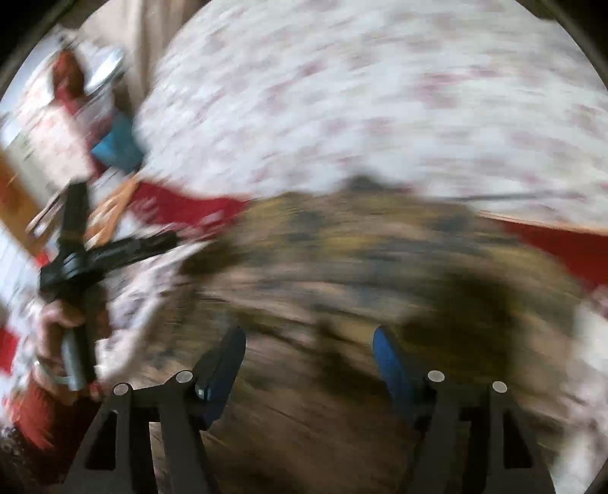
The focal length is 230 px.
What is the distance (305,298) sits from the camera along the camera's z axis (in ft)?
0.66

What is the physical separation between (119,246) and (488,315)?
317 mm

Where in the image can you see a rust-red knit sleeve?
(38,418)

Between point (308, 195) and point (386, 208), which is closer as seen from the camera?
point (386, 208)

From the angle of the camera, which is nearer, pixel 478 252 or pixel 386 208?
pixel 478 252

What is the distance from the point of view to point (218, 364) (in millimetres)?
80

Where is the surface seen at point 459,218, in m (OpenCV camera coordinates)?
(0.187, -0.061, 0.236)

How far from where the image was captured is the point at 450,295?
16.9 centimetres

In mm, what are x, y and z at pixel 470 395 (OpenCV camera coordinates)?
(58, 45, 58)

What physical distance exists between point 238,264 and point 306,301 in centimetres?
11.8

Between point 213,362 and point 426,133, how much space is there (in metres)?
0.31

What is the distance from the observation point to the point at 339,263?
232mm

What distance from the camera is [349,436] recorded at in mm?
123

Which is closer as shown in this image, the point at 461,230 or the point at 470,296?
the point at 470,296

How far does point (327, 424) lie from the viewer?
0.13 metres

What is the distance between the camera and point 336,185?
0.33 meters

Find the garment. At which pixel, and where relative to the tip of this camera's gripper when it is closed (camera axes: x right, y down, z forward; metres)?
(361, 247), offset (0.060, -0.059, 0.118)

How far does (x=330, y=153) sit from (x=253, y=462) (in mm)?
365

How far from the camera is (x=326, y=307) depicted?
18.7cm
